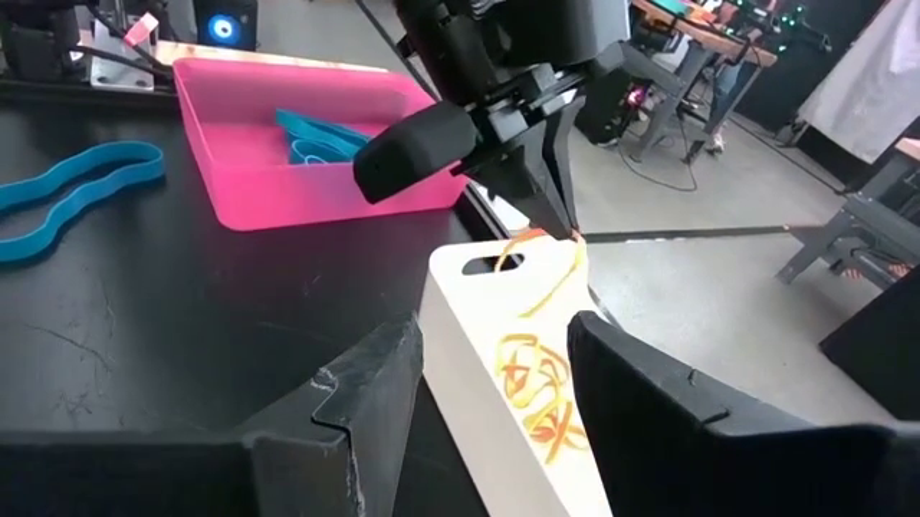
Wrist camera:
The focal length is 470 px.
**Along the approach axis only, how far from the fingertips to the pink basket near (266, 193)?
a: 25.8 centimetres b: 16.0 centimetres**
a: 25.8 centimetres

**Looking at the image, how far left or right of the fingertips is the pink basket?
a: 15.8 centimetres to the left b: 15.8 centimetres to the right**
a: 15.8 centimetres to the left

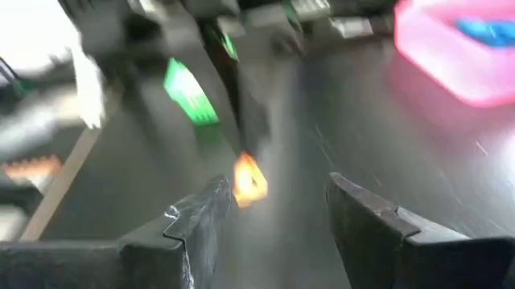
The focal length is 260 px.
**Along the approach axis only, how far from the fingertips to the pink basket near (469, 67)?
a: 10.7 centimetres b: 58.9 centimetres c: 33.4 centimetres d: 18.9 centimetres**
d: 18.9 centimetres

**Looking at the image, how far left or right of the fingertips is the pink basket?
a: 21.5 centimetres to the left b: 21.5 centimetres to the right**
b: 21.5 centimetres to the right

